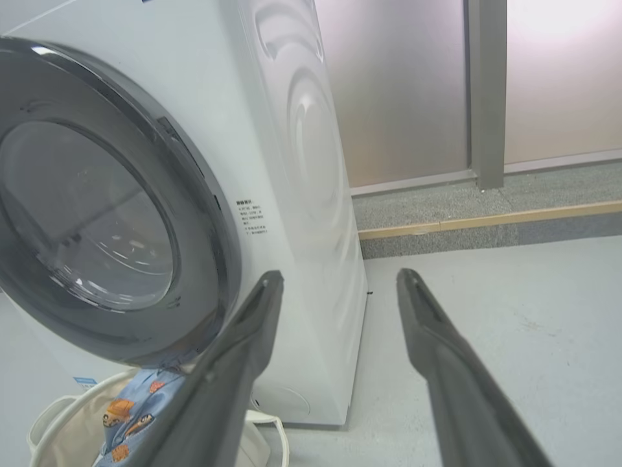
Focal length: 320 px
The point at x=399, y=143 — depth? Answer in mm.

Looks like 1279 mm.

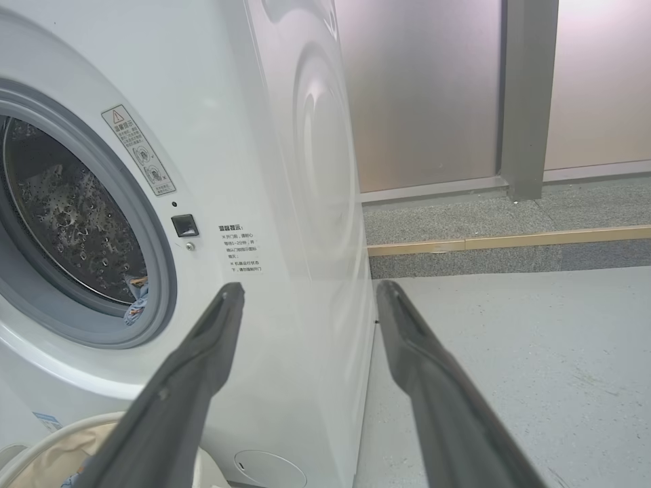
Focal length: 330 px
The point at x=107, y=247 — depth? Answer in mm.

Looks like 470 mm.

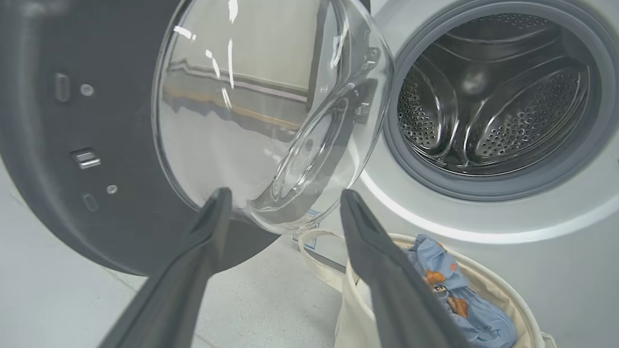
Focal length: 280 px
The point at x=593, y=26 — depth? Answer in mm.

Looks like 357 mm.

